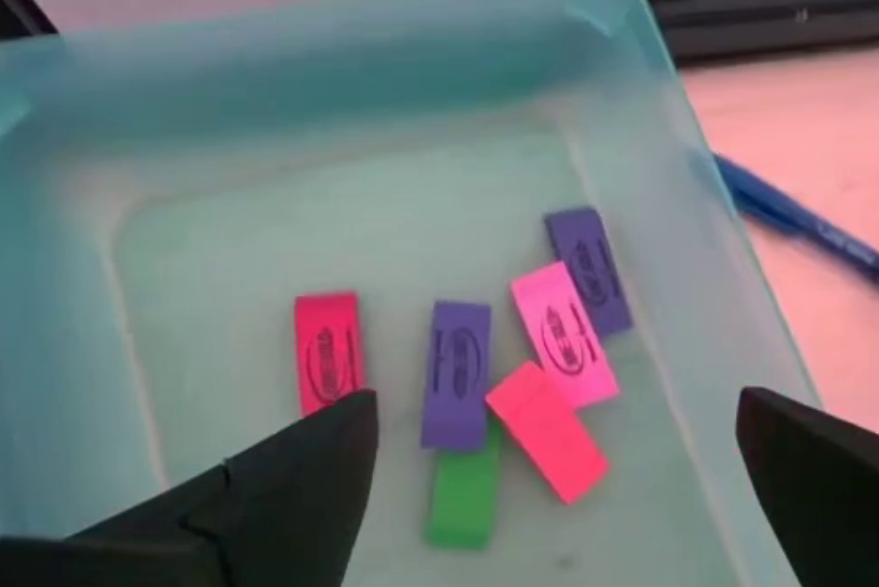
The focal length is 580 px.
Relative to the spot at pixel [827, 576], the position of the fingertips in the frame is higher.
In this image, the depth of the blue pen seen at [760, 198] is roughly 23 cm.
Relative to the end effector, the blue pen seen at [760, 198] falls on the right.
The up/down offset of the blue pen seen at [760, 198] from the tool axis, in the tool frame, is 2 cm up.
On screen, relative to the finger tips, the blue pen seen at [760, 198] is higher.
